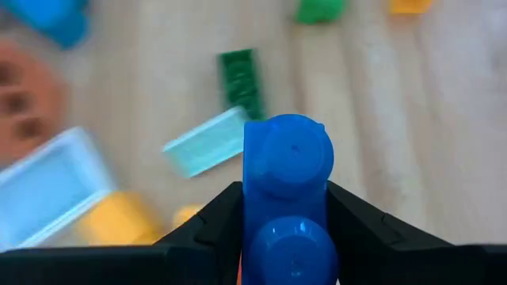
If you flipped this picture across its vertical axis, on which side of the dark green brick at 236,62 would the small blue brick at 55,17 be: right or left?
right
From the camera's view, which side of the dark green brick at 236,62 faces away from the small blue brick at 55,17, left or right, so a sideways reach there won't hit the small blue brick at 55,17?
right
